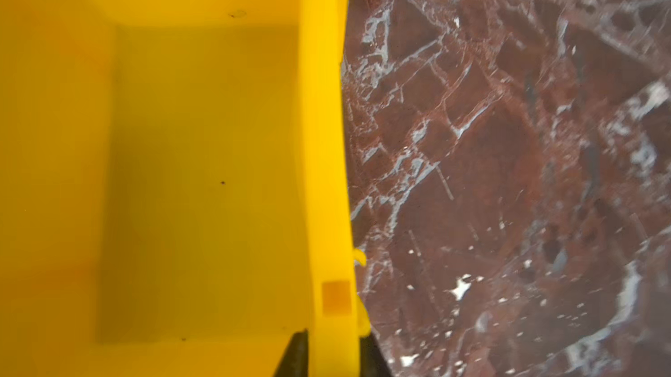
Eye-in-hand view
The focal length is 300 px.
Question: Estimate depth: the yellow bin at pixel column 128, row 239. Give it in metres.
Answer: 0.156

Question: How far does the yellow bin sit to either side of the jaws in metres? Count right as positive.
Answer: -0.105

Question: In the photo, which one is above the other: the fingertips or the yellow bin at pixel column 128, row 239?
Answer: the yellow bin at pixel column 128, row 239

